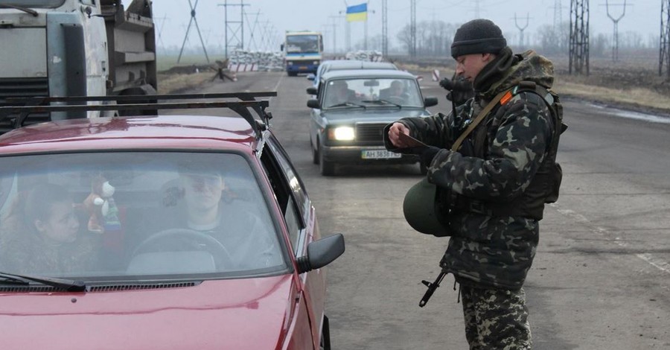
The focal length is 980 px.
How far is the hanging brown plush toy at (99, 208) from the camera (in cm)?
416.4
